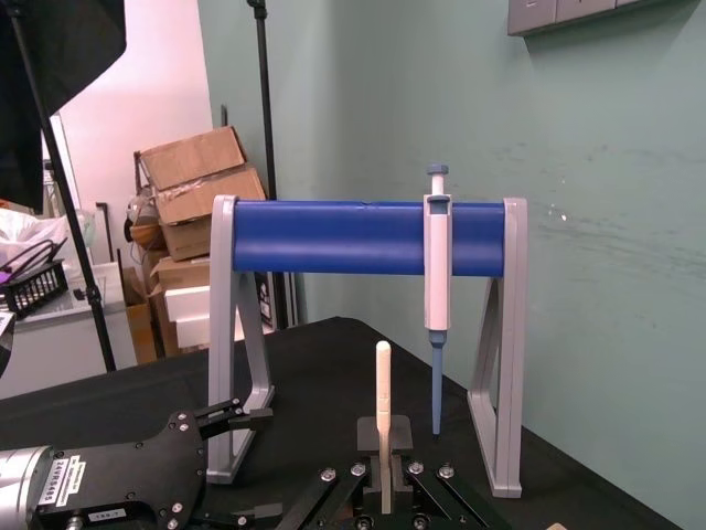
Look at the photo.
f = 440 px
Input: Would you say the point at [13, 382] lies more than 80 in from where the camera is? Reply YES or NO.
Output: NO
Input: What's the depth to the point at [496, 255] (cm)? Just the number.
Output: 40.3
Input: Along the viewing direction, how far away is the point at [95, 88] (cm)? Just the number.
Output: 209.6
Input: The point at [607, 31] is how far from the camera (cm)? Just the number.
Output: 61.2
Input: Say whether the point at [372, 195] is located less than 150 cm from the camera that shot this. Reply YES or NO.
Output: YES
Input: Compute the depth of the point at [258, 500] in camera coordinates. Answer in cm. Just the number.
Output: 41.3
